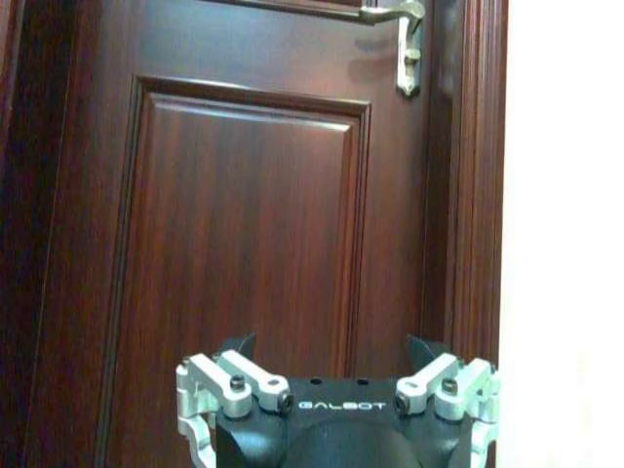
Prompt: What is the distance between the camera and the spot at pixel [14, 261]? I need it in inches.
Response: 19.6 inches.

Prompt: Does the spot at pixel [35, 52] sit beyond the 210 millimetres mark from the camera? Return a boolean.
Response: True

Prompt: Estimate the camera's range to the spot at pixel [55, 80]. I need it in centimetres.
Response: 55.4 centimetres.

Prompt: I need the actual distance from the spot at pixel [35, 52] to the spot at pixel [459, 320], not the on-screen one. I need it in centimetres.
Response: 74.6 centimetres.

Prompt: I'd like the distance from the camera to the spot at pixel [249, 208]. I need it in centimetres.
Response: 58.8 centimetres.

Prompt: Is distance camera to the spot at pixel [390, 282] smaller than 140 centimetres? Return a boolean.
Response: True

